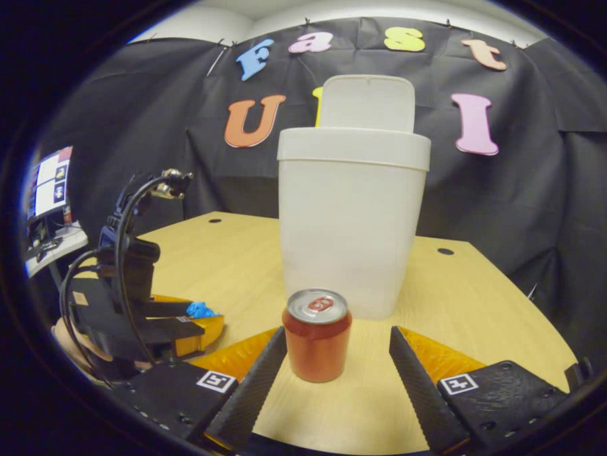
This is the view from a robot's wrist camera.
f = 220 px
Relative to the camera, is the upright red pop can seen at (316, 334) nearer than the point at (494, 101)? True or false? true
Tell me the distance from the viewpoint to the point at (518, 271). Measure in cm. Roughly 52.1 centimetres.
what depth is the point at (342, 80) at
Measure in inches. Maybe 14.0 inches.
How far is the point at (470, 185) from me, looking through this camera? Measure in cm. 58.1 centimetres, roughly.
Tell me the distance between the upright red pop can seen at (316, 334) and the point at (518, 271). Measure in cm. Around 92.2 centimetres.
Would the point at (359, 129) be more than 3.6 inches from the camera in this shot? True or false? true
